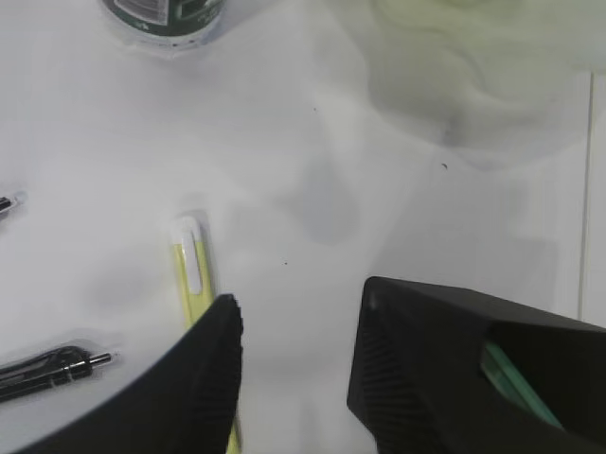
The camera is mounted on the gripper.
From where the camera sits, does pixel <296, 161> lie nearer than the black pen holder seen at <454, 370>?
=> no
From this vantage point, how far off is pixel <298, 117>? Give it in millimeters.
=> 252 millimeters
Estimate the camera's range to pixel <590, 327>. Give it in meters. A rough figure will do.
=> 0.19 meters
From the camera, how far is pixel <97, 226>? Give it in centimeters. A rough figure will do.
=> 22 centimeters
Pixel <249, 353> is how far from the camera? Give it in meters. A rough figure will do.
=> 0.24 meters
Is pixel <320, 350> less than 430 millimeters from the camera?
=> yes
